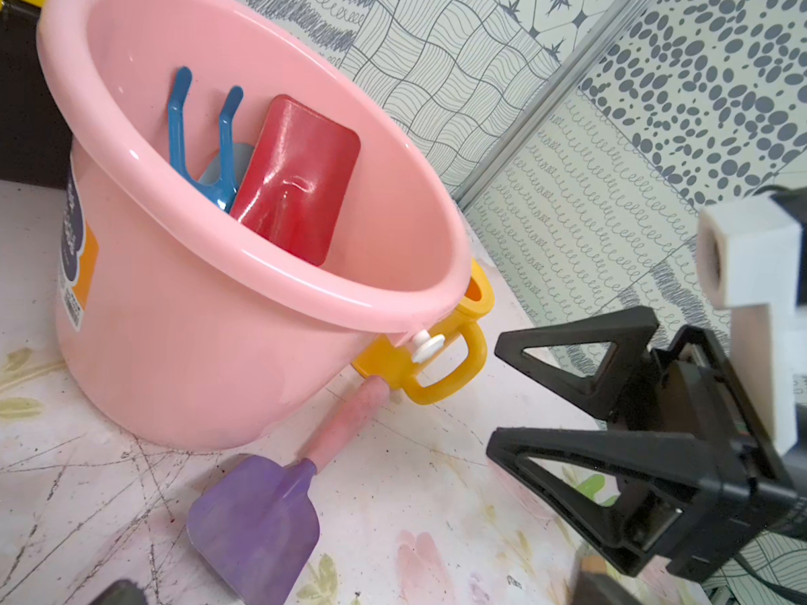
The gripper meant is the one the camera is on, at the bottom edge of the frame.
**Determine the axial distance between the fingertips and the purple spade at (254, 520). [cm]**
Estimated 14.5 cm.

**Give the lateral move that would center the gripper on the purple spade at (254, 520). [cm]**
Looks like 6.6 cm to the left.

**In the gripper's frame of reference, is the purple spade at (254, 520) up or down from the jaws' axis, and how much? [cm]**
Move the gripper 13.1 cm down.

